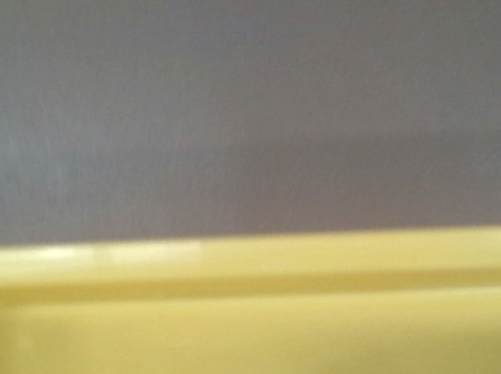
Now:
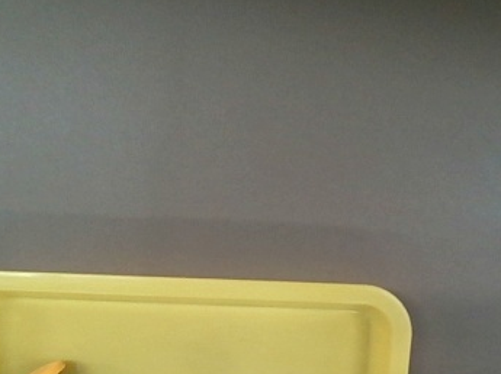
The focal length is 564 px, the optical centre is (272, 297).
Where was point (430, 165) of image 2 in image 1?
out of view
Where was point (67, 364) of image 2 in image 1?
out of view
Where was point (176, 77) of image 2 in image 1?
out of view
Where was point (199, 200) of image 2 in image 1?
[339, 101]
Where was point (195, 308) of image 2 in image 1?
[343, 299]
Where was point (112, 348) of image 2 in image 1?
out of view
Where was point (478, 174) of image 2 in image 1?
out of view
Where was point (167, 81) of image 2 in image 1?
out of view
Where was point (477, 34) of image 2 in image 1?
out of view
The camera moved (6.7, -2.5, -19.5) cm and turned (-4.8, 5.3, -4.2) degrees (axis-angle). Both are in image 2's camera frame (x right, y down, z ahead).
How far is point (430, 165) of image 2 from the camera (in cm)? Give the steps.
In image 1: out of view, so can't triangulate
Estimated depth ≈ 42.0 cm
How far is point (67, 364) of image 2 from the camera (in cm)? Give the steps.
In image 1: out of view, so can't triangulate
Estimated depth ≈ 43.4 cm
